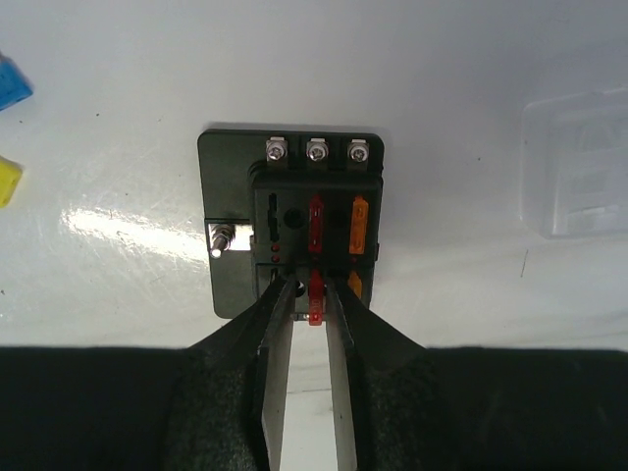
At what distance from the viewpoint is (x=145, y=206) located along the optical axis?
0.523 ft

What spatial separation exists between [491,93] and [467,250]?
0.211 feet

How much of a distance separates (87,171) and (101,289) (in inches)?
2.24

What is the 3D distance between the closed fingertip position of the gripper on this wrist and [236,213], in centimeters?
3.9

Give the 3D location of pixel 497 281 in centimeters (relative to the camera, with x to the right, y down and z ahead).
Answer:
(8.1, 1.9, 17.3)

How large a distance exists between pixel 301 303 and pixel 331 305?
0.030m

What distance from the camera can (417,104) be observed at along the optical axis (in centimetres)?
14.1

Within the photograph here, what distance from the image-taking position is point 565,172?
0.151 metres

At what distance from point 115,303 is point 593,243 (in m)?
0.217

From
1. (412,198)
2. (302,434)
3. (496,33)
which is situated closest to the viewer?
(496,33)

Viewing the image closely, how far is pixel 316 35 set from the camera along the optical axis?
132 mm

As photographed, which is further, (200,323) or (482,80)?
(200,323)

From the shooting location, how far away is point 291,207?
14.1 centimetres

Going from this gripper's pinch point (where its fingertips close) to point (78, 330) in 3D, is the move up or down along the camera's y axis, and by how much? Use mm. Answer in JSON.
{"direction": "down", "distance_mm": 27}

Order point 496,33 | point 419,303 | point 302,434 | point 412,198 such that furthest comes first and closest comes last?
point 302,434, point 419,303, point 412,198, point 496,33

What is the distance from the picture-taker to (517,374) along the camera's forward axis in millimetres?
32

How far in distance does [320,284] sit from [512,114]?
9.6cm

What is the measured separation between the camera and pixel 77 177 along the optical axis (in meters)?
0.154

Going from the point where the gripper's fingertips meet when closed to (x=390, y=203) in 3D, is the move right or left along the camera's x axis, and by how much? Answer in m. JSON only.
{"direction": "right", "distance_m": 0.036}

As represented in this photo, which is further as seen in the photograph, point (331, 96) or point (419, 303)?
point (419, 303)

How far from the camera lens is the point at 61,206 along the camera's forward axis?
0.524 feet

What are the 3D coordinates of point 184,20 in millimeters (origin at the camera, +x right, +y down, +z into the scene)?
(-45, -74, 130)

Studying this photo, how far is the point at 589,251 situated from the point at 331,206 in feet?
0.386

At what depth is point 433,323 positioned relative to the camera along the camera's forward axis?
184 millimetres

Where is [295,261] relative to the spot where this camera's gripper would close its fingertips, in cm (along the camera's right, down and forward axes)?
(-0.2, -0.9, 0.1)

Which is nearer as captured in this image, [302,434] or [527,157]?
[527,157]

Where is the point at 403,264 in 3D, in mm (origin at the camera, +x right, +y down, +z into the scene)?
(38, 12, 170)
